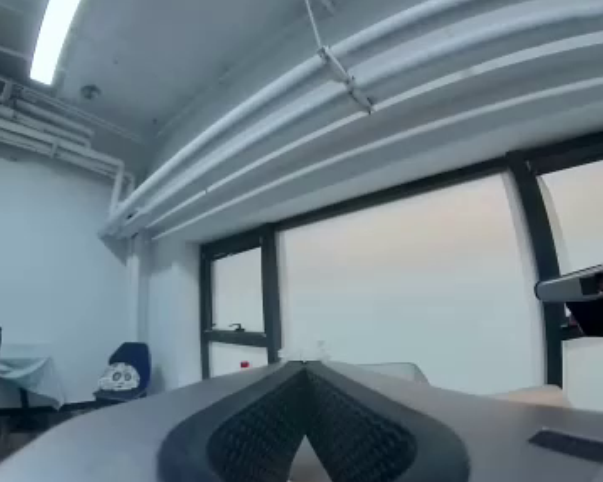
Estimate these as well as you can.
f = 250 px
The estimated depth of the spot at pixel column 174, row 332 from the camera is 2.1m.
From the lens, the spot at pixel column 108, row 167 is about 2.3m away.
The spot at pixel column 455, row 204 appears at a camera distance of 1.3m.
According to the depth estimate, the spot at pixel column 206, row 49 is 1.8m from the camera.
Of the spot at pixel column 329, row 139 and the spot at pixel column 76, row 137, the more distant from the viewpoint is the spot at pixel column 76, row 137.
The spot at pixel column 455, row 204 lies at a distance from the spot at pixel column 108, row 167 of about 3.2m.
